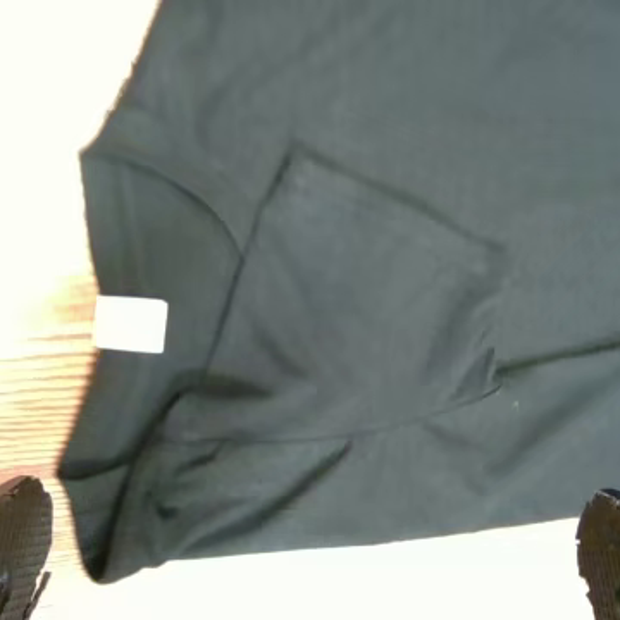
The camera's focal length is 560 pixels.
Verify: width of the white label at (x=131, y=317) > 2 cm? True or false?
True
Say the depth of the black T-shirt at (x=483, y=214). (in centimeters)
34.0 cm
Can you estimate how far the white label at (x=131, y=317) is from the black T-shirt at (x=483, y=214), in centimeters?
21.4 cm
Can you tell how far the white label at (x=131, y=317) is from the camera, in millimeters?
301 mm
